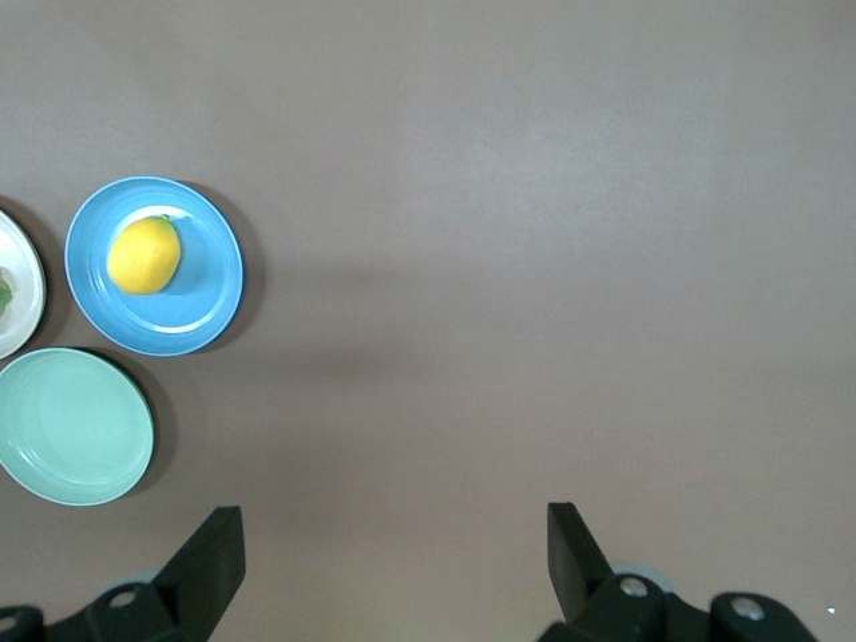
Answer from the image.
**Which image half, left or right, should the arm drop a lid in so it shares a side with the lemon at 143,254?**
left

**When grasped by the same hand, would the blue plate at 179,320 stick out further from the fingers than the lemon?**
yes

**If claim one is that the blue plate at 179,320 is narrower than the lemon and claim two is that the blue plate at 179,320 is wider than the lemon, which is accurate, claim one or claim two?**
claim two

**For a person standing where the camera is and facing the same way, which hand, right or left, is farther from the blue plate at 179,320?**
right

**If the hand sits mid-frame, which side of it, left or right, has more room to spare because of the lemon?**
right

